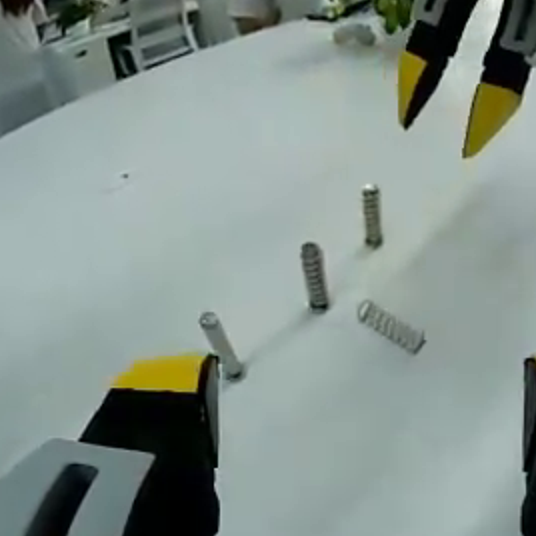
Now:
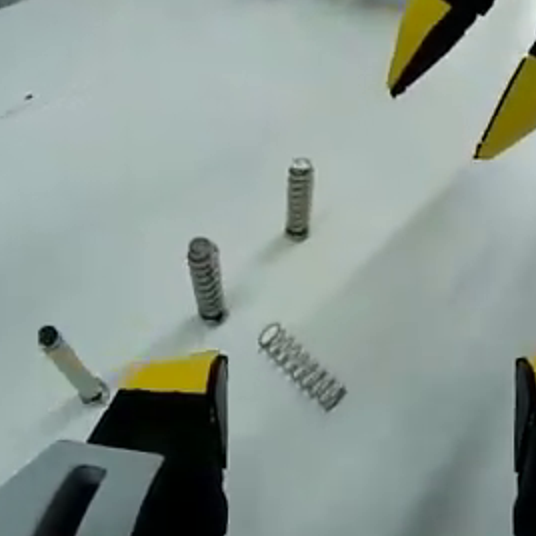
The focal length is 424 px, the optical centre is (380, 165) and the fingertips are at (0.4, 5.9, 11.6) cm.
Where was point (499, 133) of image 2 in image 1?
[474, 138]
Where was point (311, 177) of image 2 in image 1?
[378, 195]
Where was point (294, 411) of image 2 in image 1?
[389, 358]
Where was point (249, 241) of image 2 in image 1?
[338, 249]
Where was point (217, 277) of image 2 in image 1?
[322, 272]
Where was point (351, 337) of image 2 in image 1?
[425, 302]
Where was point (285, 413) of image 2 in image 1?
[382, 360]
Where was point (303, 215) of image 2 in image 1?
[376, 223]
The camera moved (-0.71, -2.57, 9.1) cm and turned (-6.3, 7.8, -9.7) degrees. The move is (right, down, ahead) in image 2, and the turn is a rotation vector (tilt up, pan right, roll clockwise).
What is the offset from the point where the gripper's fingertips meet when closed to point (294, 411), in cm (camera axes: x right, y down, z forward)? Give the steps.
In image 1: (389, 358)
Lens distortion: too large to triangulate
Depth ~ 17.9 cm
Right of the camera ~ -4.2 cm
Down from the camera ~ 12.0 cm
From the fingertips = (right, down, depth) - fingertips = (-4.2, 12.0, 17.9) - (0.4, 5.9, 11.6) = (-4.6, 6.1, 6.3) cm
If I closed now, would that point be between the fingertips? no
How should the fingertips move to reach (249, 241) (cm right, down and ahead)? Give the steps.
In image 1: (338, 249)
Lens distortion: small
With the camera's turn undone = (338, 249) rotated by (6.3, -7.8, 9.7) degrees = (270, 190)
Disparity in y = 190 - 241 = -51 px
Pixels from centre = 190 - 165 = 25 px
Depth = (focal length * move down - pixels from centre * move ahead) / disparity = (424 * (-2.57) - 25 * 9.1) / (-51) = (-1089.68 - 227.5) / (-51) = -1317.18 / (-51) = 25.8 cm
Right of the camera ~ -8.4 cm
Down from the camera ~ 4.9 cm
From the fingertips = (right, down, depth) - fingertips = (-8.4, 4.9, 25.8) - (0.4, 5.9, 11.6) = (-8.8, -1.0, 14.2) cm
If I closed now, would that point be between the fingertips? no
